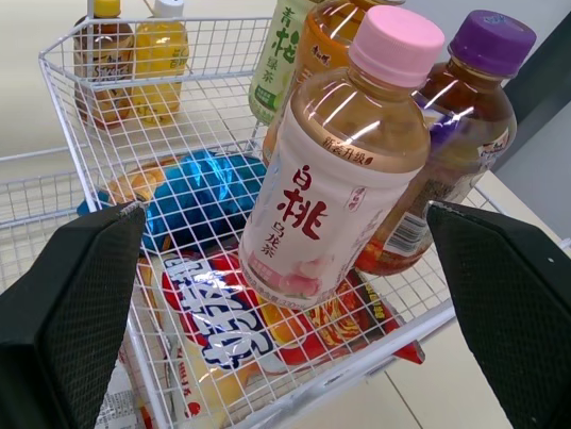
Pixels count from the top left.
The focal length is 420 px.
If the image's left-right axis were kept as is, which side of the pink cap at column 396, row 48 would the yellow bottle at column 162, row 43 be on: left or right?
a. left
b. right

a. left

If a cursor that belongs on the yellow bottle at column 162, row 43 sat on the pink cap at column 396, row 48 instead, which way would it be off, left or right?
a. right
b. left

a. right

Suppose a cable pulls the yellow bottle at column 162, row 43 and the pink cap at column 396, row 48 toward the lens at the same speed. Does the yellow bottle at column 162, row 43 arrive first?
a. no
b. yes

a. no

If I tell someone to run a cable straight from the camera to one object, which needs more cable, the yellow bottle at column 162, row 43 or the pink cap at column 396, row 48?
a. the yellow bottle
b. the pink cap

a. the yellow bottle

